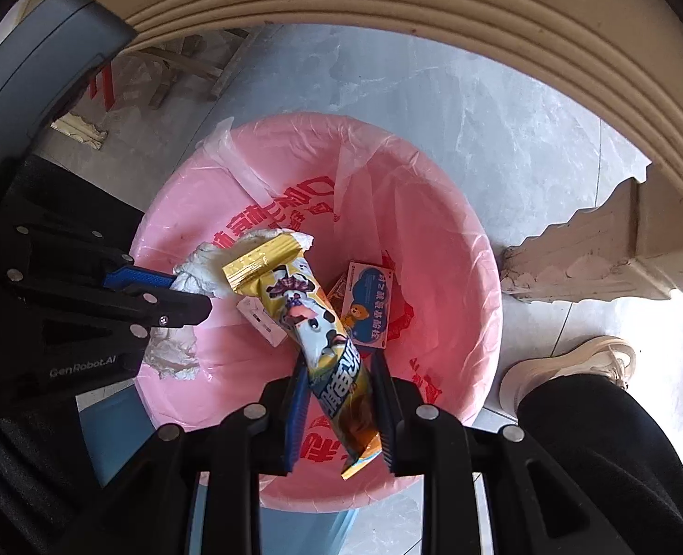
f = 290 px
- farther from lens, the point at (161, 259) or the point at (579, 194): point at (579, 194)
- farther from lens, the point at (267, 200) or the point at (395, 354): point at (395, 354)
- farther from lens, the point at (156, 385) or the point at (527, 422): point at (527, 422)
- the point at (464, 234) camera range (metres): 0.136
